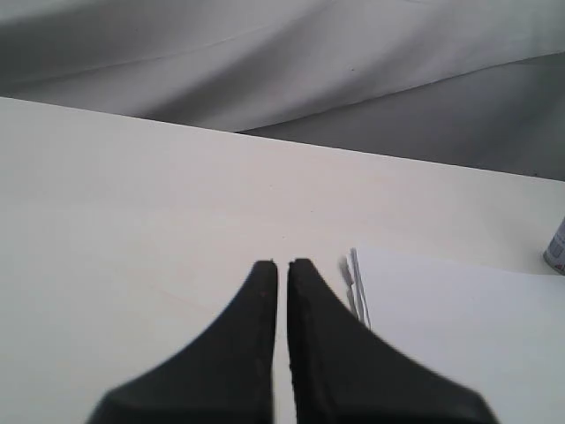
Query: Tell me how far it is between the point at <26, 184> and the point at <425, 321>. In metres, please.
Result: 0.444 metres
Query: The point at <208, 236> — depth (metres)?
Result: 0.460 metres
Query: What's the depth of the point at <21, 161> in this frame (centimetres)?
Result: 53.0 centimetres
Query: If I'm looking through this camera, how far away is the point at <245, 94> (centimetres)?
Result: 95.3 centimetres
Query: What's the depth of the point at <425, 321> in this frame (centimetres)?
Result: 39.4 centimetres
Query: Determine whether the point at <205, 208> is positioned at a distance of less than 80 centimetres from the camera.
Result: Yes
